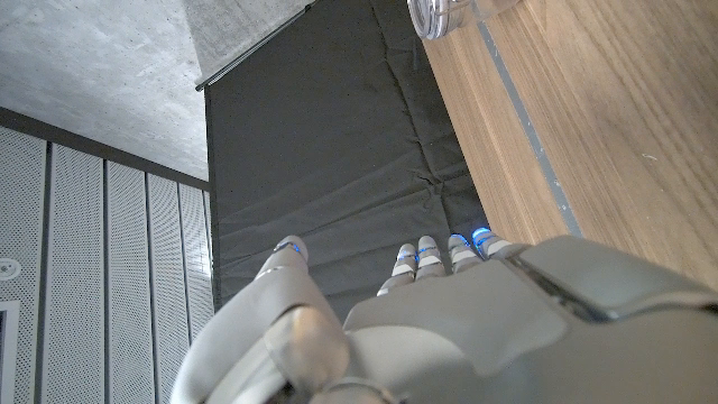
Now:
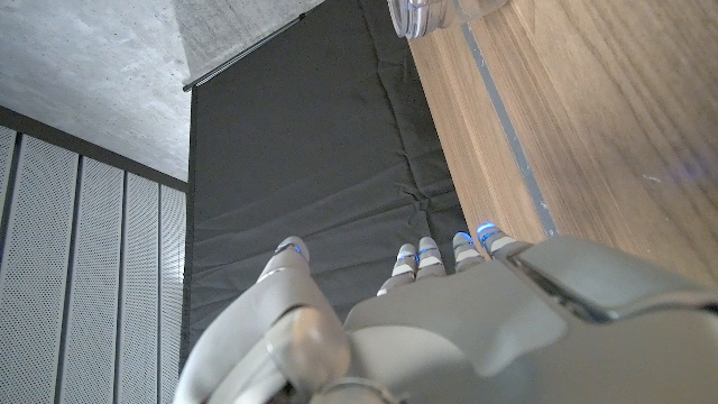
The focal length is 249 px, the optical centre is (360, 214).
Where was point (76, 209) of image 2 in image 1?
[106, 211]
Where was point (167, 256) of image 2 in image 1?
[191, 250]
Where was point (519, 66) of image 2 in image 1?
[532, 58]
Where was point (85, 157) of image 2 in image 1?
[109, 161]
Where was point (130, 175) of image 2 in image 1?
[150, 176]
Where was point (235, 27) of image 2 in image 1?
[243, 24]
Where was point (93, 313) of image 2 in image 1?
[129, 308]
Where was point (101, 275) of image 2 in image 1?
[133, 271]
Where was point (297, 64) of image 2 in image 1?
[306, 57]
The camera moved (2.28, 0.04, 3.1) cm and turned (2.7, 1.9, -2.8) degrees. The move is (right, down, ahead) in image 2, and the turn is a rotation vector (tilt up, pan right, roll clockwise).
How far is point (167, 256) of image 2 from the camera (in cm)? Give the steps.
Same point in image 1: (191, 250)
Lens distortion: small
With the camera's turn undone = (191, 250) rotated by (-2.7, -1.9, 2.8) degrees = (175, 254)
Disparity in x = 175 − 167 = 8 px, too small to triangulate
Estimated depth ≈ 155.2 cm
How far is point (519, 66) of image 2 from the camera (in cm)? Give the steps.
Same point in image 1: (532, 58)
Lens distortion: small, but non-square pixels can throw off triangulation
Estimated depth ≈ 20.6 cm
